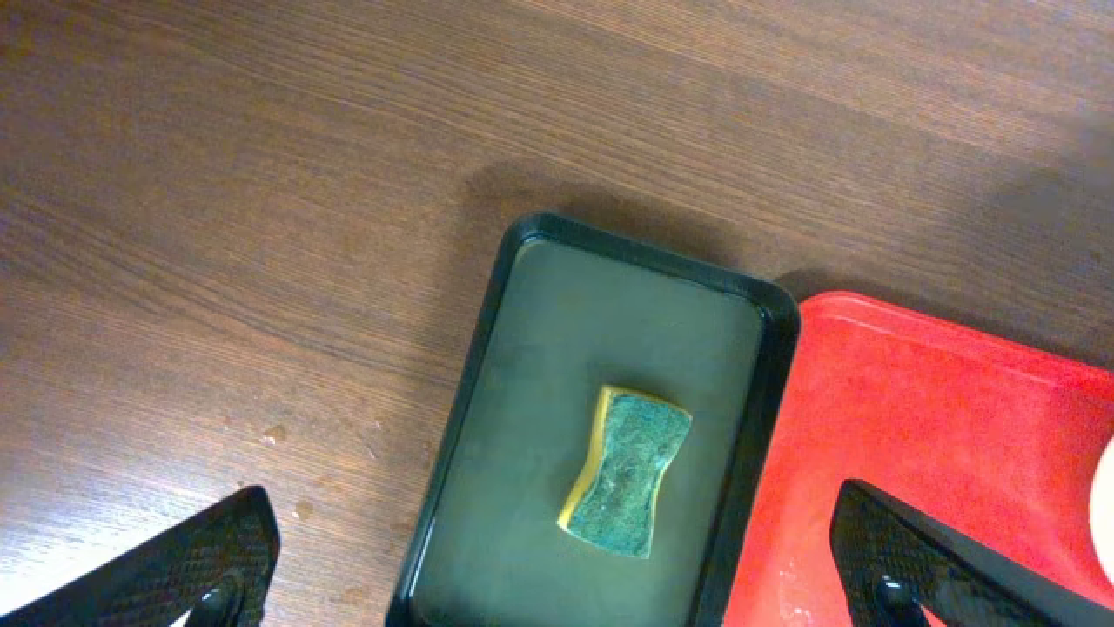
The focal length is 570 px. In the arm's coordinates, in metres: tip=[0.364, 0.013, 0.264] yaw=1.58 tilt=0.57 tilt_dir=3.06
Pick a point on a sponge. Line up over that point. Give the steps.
Sponge: pixel (639, 427)
Going straight down, the gripper lands at: (531, 412)
Gap right in the picture ≈ 0.065 m
Gap up in the picture ≈ -0.008 m
Picture right, in the arm's axes = (cos(yaw), sin(yaw)) = (cos(1.58), sin(1.58)) = (-0.009, 1.000)
Picture up, in the arm's axes = (-sin(yaw), cos(yaw)) = (-1.000, -0.009)
Move = gap right × picture right + gap up × picture up = 0.065 × (-0.009, 1.000) + (-0.008) × (-1.000, -0.009) = (0.007, 0.065) m
Goal = tip + move = (0.364, 0.013) + (0.007, 0.065) = (0.371, 0.078) m
Length of the move = √(0.007² + 0.065²) = 0.065 m
Lined up before moving (within 0.02 m)? 0.065 ≥ 0.02, so no
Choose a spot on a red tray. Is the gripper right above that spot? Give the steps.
Red tray: pixel (933, 410)
Going straight down, the gripper lands at: (531, 412)
Gap right in the picture ≈ 0.274 m
Gap up in the picture ≈ 0.001 m
Picture right, in the arm's axes = (cos(yaw), sin(yaw)) = (cos(1.58), sin(1.58)) = (-0.009, 1.000)
Picture up, in the arm's axes = (-sin(yaw), cos(yaw)) = (-1.000, -0.009)
Move = gap right × picture right + gap up × picture up = 0.274 × (-0.009, 1.000) + 0.001 × (-1.000, -0.009) = (-0.003, 0.274) m
Goal = tip + move = (0.364, 0.013) + (-0.003, 0.274) = (0.361, 0.287) m
Length of the move = √((-0.003)² + 0.274²) = 0.274 m
Lined up (within 0.02 m)? 0.274 ≥ 0.02, so no
